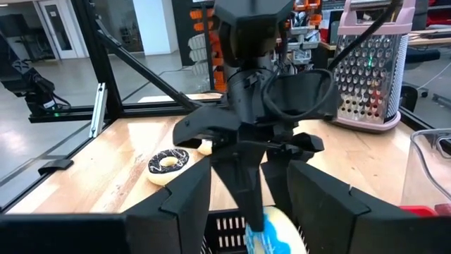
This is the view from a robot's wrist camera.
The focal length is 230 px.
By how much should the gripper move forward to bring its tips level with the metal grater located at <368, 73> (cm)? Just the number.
35.2
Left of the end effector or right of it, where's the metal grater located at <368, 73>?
right
